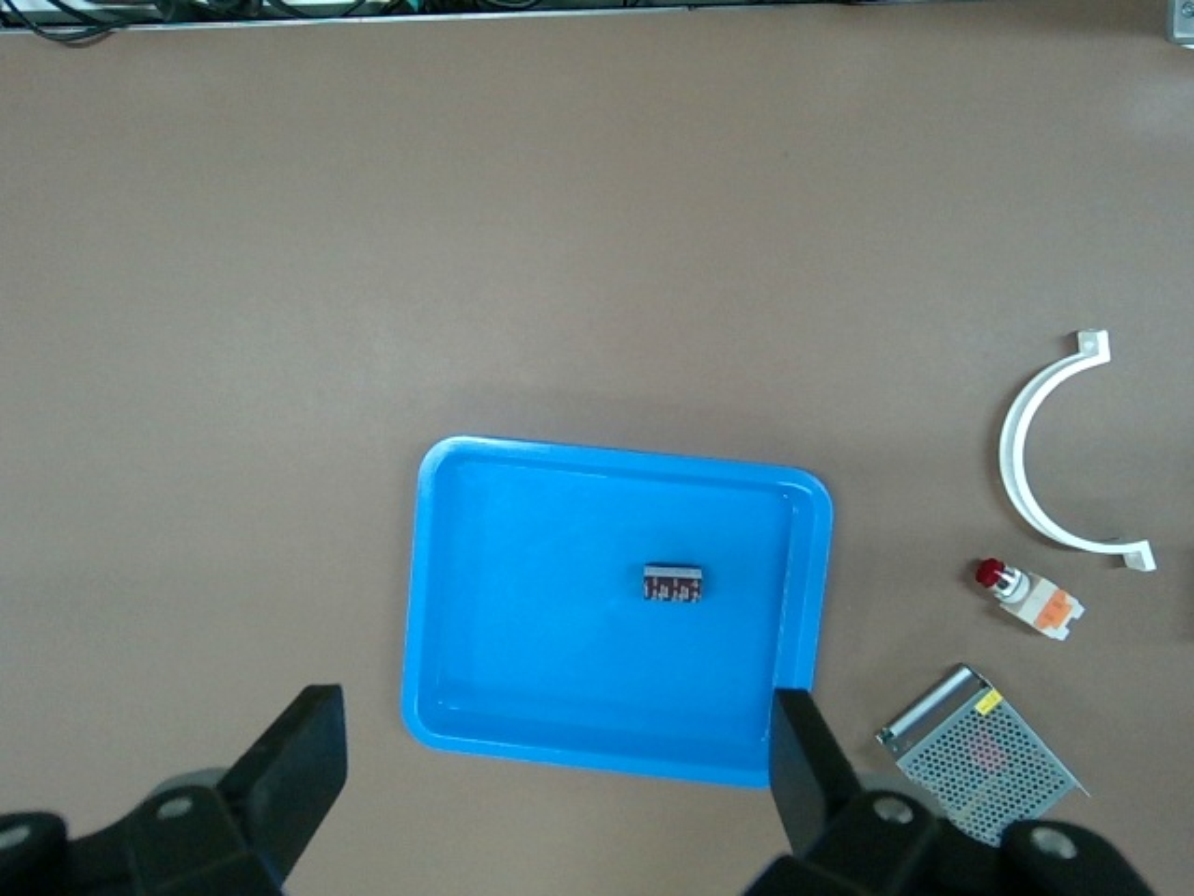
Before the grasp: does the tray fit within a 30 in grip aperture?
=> yes
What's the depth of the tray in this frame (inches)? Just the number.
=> 23.9
